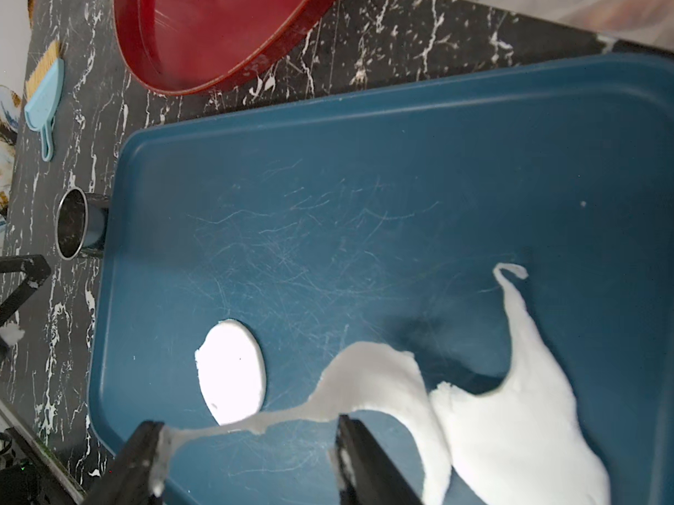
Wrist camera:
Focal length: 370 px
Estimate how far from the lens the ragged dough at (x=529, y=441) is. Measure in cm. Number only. 17.1
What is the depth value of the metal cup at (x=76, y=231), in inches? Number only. 13.3
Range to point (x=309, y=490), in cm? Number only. 21.6
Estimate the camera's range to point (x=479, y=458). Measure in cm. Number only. 17.9
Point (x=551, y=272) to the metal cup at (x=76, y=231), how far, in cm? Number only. 39.2
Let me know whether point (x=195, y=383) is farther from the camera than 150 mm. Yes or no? yes
